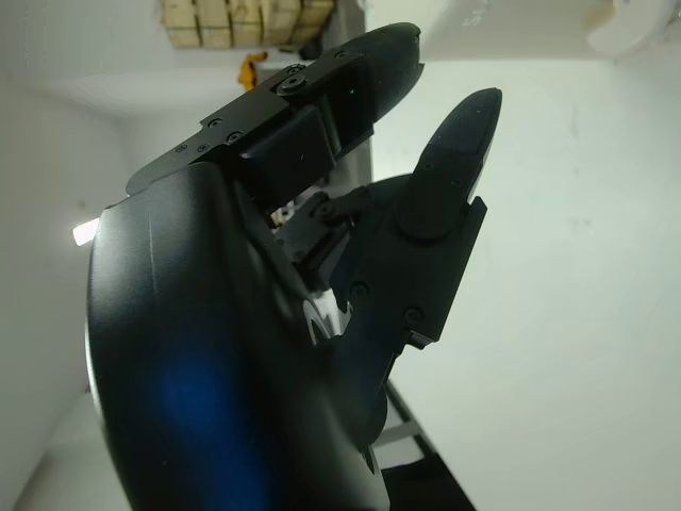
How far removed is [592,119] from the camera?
0.783ft

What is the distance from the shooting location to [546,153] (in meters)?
0.28

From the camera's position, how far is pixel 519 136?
0.30 metres

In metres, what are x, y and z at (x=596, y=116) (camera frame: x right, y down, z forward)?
(0.199, -0.099, 0.235)

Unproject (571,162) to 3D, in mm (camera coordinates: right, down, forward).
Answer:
(199, -71, 261)

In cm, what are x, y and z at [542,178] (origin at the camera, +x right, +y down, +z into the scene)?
(19.4, -6.4, 29.0)

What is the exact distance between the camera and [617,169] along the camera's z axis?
230 mm

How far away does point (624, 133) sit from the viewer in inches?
8.69

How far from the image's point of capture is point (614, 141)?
0.23 m

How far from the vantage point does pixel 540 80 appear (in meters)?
0.27

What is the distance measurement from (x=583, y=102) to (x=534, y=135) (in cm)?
4.8

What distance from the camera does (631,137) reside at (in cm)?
21.7

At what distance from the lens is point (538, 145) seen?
286mm
